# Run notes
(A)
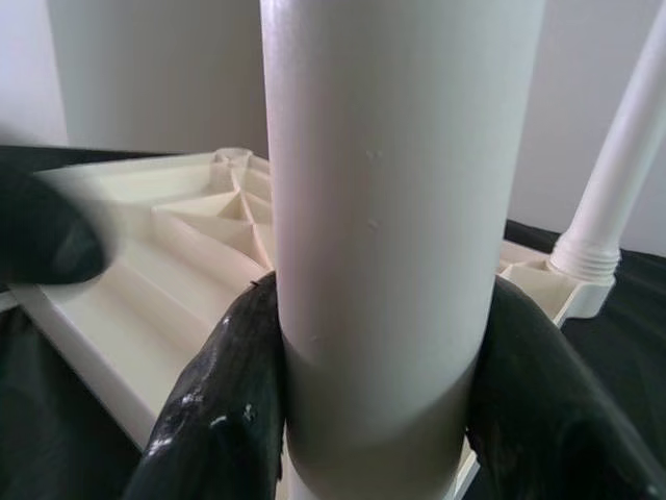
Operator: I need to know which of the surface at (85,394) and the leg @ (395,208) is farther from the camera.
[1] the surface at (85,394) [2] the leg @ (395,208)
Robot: [1] the surface at (85,394)
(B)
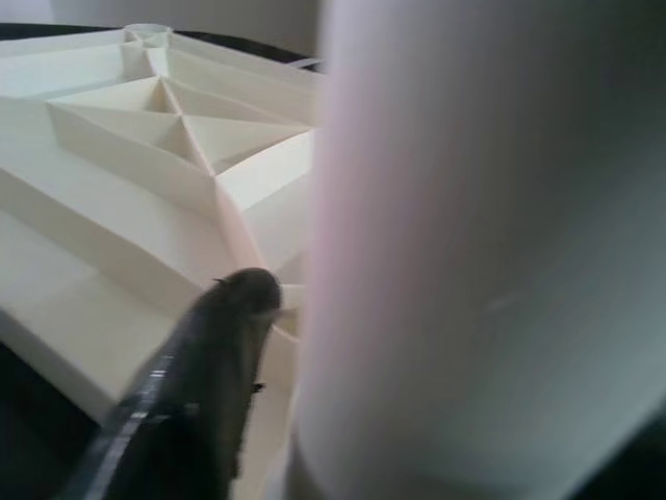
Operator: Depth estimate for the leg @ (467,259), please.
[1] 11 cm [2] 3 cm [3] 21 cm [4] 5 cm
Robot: [4] 5 cm
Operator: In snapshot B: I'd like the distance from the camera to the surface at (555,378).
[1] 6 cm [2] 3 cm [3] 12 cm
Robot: [1] 6 cm
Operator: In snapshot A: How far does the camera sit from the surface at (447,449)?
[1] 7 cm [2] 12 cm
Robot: [1] 7 cm
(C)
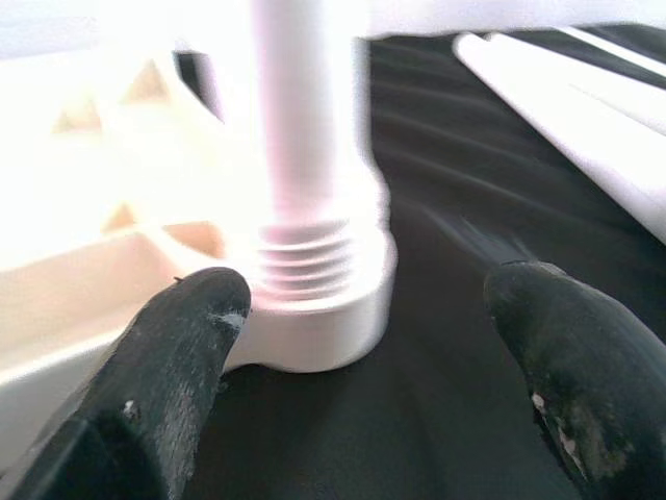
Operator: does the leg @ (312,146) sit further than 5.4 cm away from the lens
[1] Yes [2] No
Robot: [1] Yes
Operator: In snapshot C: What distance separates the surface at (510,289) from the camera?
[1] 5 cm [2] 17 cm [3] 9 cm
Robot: [3] 9 cm
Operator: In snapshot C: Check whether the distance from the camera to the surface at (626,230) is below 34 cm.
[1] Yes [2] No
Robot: [1] Yes
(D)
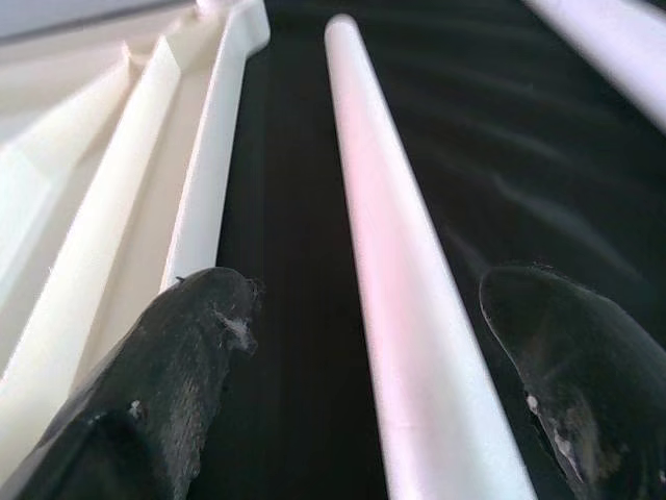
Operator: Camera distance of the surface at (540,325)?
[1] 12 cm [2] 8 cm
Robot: [2] 8 cm
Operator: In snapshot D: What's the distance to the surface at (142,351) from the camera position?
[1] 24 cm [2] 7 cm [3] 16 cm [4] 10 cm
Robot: [2] 7 cm
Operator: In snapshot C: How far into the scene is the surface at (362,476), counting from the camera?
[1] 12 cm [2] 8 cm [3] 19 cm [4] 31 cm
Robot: [1] 12 cm
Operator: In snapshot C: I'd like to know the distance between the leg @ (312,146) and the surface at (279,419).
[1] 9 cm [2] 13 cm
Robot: [1] 9 cm
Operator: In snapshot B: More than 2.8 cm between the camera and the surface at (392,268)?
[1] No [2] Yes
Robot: [2] Yes
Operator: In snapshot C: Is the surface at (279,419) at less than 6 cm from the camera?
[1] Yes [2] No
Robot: [2] No
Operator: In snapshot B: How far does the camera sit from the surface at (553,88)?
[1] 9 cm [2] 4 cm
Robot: [2] 4 cm
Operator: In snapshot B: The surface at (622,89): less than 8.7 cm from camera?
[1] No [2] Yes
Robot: [2] Yes
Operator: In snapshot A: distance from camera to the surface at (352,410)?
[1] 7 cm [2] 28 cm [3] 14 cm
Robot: [1] 7 cm
